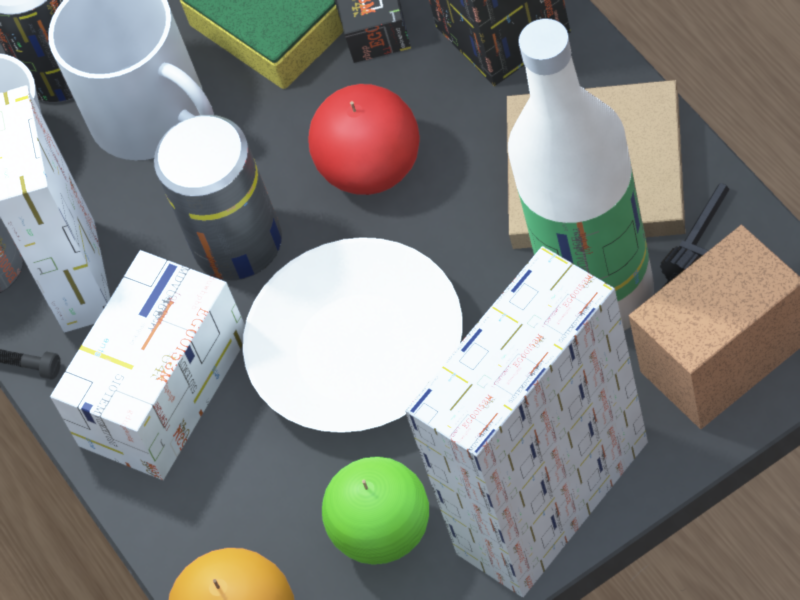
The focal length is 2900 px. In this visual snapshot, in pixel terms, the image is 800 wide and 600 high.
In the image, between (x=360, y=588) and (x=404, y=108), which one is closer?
(x=360, y=588)

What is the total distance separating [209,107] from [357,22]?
5.24 inches

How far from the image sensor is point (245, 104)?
7.074 ft

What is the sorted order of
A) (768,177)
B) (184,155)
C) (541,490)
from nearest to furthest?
(541,490) < (184,155) < (768,177)

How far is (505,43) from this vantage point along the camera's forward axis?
2.10 meters

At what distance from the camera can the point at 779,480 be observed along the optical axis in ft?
9.35

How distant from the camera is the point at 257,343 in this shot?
202.4cm

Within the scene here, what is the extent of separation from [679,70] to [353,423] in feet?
4.05

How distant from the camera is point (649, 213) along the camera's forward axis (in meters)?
2.02

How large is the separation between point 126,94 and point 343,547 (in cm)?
38.6

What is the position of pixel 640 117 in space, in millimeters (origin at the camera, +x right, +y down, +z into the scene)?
(171, -130, 2064)

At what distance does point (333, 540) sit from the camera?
1.92 meters

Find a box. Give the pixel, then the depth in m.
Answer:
[150, 364], 1.967 m

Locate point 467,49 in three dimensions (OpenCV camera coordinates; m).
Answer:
(0.049, -0.184, 2.124)

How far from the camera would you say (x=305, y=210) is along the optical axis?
2.10m

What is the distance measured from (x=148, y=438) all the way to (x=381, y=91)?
1.001ft

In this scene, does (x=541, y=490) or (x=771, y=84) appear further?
(x=771, y=84)

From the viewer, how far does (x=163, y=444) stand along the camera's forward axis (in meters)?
1.99
